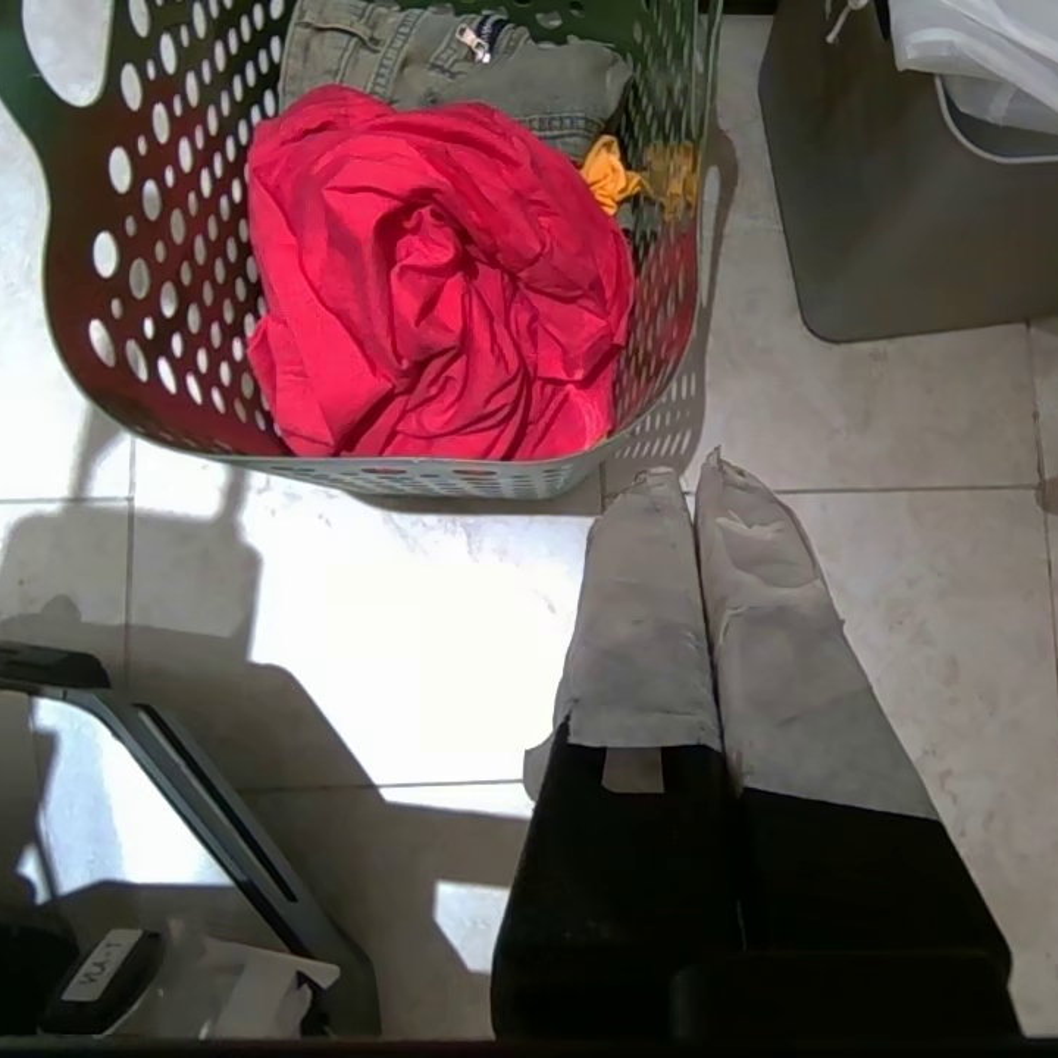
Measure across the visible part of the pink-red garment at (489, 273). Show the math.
Physical size: about 22.2 cm
Edges: (261, 268), (632, 277)
Size in pixels = sqrt((632 - 261)^2 + (277 - 268)^2) = 371 px
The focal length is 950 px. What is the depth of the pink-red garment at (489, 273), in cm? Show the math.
Depth = focal length * physical size / size in pixels = 950 * 22.2 / 371 = 56.8 cm
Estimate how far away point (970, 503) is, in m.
0.73
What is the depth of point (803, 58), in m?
0.63
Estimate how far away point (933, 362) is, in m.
0.74
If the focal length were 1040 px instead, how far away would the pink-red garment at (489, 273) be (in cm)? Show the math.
Depth = focal length * physical size / size in pixels = 1040 * 22.2 / 371 = 62.2 cm
